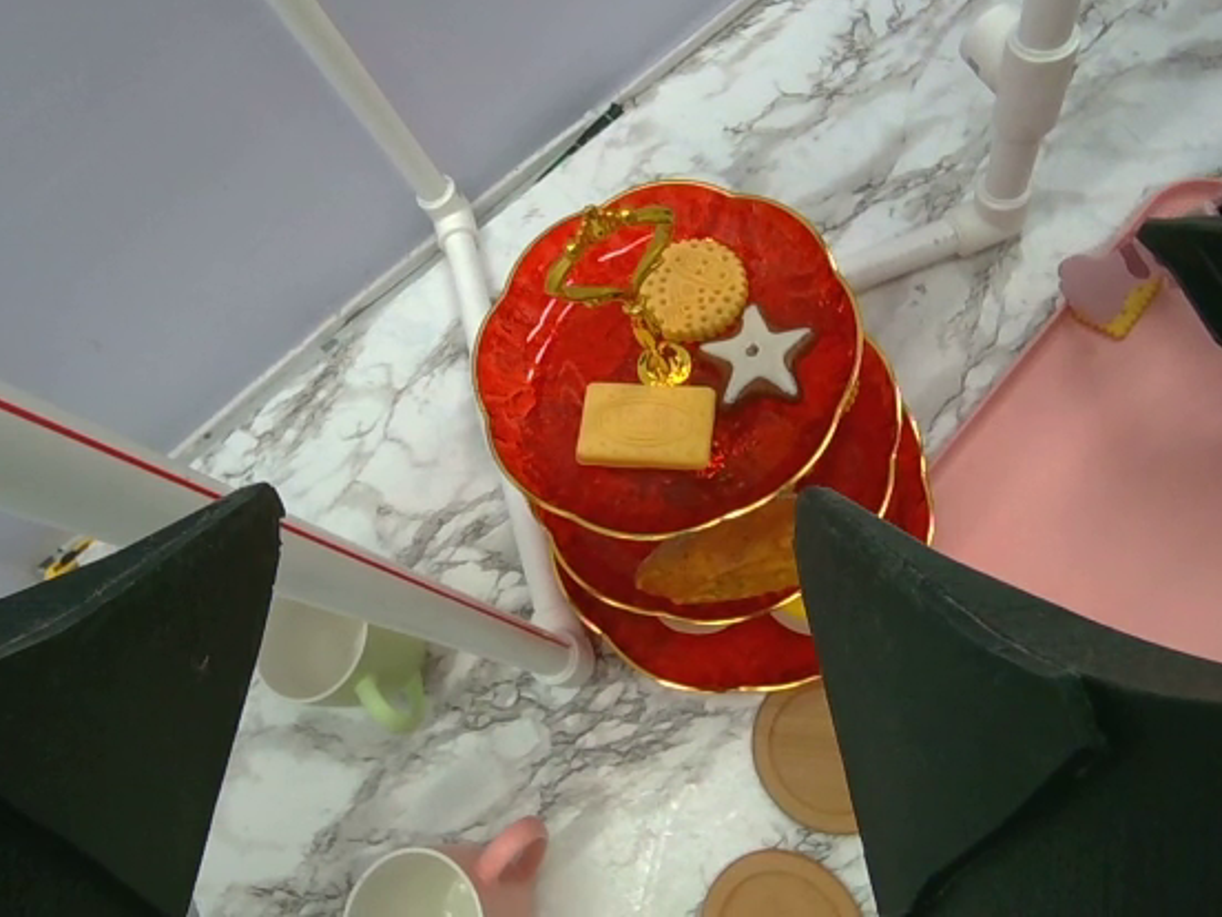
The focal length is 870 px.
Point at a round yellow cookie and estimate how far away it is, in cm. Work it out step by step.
Pixel: (696, 286)
Edge pixels: (665, 337), (725, 247)
Apparent size = √((725 - 665)² + (337 - 247)²) = 108 px
True size ≈ 4.8 cm
Depth = focal length · true size / apparent size = 870 · 4.8 / 108 = 38.7 cm
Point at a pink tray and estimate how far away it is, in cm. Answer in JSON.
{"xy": [1105, 486], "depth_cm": 50.3}
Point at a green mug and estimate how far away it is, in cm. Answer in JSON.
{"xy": [328, 661], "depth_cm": 55.8}
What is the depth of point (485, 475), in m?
0.638
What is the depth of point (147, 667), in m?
0.103
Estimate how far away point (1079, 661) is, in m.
0.075
